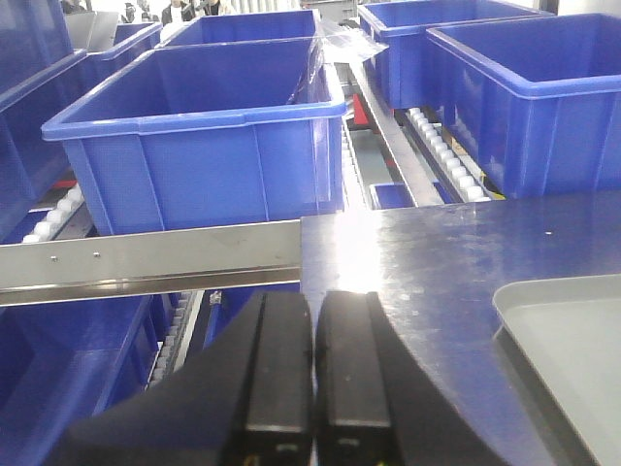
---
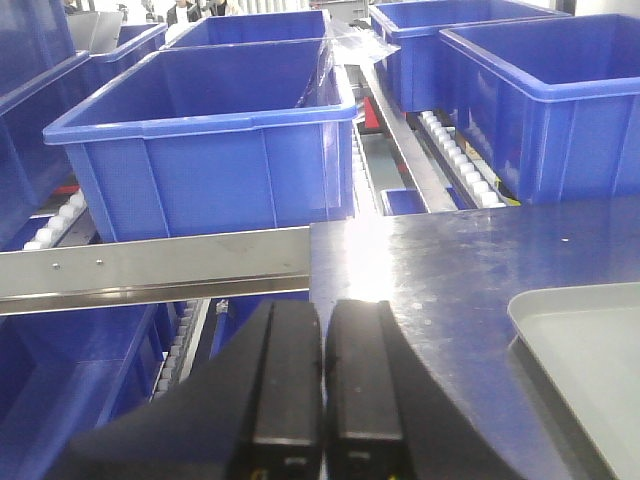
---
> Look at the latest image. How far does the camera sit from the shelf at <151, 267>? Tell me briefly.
I'd estimate 657 mm.
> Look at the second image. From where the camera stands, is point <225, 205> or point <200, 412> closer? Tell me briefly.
Point <200, 412> is the nearer one.
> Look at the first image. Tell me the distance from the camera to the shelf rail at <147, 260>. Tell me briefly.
It's about 658 mm away.
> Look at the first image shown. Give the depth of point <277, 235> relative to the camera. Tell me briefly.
639 mm, roughly.
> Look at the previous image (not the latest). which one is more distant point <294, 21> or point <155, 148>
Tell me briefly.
That would be point <294, 21>.
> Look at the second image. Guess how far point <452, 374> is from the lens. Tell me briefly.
It's about 335 mm away.
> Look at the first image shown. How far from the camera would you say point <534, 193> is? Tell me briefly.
The camera is 614 mm from point <534, 193>.
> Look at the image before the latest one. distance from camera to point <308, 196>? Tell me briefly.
Point <308, 196> sits about 613 mm away.
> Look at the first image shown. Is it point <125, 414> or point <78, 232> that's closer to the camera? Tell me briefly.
Point <125, 414>.
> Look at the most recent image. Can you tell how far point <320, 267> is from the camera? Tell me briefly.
Approximately 498 mm.
